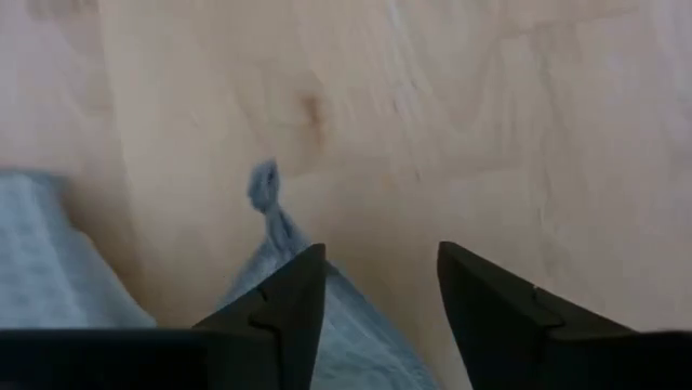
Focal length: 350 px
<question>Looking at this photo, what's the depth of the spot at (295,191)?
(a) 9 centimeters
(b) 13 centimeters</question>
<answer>b</answer>
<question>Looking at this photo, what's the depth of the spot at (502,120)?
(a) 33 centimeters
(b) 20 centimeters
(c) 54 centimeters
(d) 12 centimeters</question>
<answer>d</answer>
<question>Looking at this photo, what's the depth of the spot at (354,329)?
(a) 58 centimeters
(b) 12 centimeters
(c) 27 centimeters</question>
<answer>b</answer>
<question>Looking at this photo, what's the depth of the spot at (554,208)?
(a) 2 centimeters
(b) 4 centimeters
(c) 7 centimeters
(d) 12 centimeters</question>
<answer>d</answer>
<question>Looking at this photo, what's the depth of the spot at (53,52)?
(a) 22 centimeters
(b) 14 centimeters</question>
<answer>b</answer>
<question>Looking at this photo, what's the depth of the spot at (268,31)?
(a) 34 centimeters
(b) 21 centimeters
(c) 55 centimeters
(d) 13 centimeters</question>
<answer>d</answer>
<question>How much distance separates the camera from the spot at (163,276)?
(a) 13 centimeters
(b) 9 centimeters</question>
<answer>a</answer>
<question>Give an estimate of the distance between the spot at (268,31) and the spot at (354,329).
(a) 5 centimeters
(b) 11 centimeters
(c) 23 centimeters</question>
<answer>b</answer>
